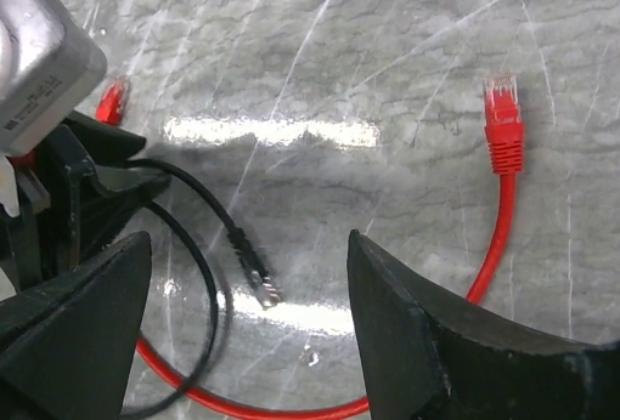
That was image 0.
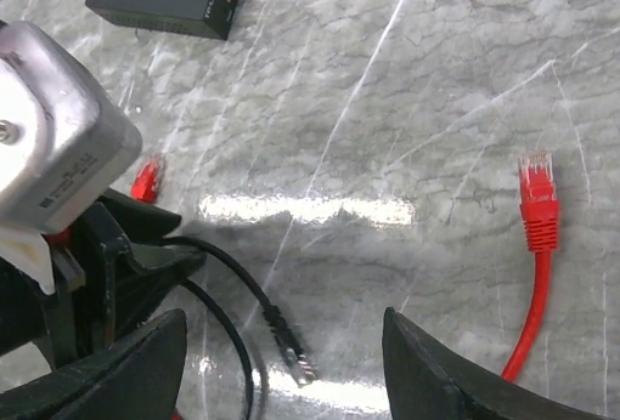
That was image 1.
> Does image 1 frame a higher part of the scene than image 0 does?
yes
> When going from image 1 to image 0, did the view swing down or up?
down
